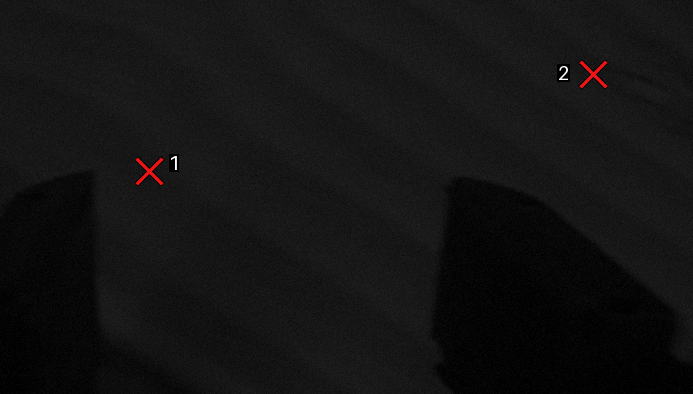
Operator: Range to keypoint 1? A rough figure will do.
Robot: about 16 centimetres
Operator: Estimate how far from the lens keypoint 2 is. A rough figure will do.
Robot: about 22 centimetres
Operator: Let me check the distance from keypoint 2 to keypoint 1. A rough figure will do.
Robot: about 12 centimetres
